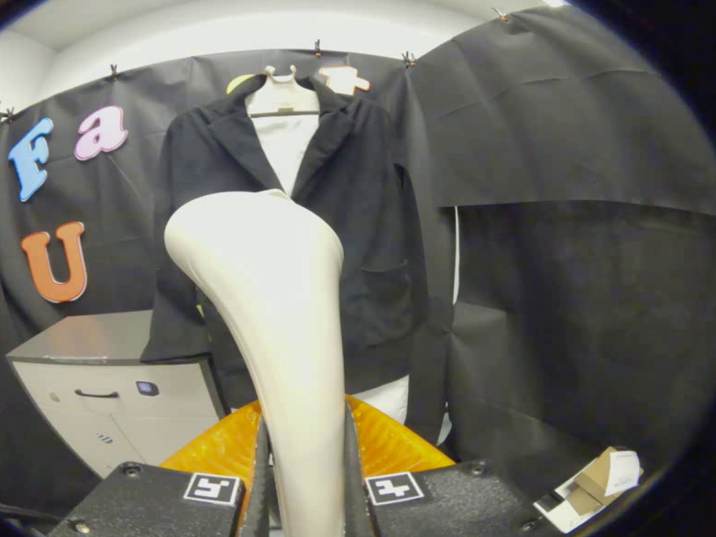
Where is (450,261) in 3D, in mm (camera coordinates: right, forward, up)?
(352, 1081, 32)

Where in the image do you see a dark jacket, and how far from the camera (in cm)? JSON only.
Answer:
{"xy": [358, 223], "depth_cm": 47.1}

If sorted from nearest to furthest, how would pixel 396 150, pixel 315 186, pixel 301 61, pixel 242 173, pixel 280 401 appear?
pixel 280 401, pixel 242 173, pixel 315 186, pixel 396 150, pixel 301 61

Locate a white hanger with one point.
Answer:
(282,86)

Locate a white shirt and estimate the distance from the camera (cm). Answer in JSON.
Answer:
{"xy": [286, 144], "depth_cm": 43.5}

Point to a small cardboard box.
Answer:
(591, 488)

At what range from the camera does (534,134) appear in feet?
1.895

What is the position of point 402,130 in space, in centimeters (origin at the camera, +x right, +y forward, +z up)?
(20.0, 105.3, 62.9)

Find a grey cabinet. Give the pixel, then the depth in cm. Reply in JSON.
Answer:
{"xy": [120, 389], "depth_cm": 36.5}

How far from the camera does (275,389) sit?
0.106m

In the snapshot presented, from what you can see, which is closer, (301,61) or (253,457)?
(253,457)

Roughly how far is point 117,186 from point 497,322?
136.0cm

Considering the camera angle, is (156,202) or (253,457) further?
(156,202)

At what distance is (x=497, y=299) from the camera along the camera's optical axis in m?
0.940

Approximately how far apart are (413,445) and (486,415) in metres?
1.127

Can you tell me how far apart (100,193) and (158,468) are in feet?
3.253

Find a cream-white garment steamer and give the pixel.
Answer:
[271,305]

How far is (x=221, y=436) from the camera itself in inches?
3.33

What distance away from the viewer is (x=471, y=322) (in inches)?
42.27

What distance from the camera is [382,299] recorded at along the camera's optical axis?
1.589ft

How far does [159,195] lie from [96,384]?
16.94 inches

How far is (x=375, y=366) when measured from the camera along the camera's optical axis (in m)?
0.491

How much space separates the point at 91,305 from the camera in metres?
0.663
